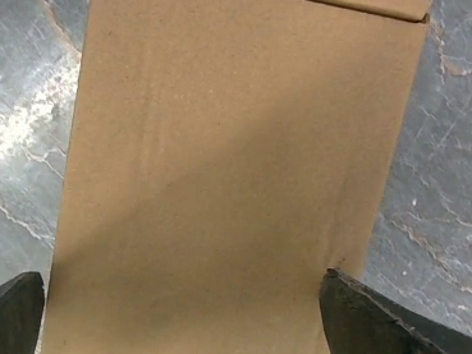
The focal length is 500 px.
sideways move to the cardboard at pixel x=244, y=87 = 1.9 cm right
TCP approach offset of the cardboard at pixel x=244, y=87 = 3.7 cm
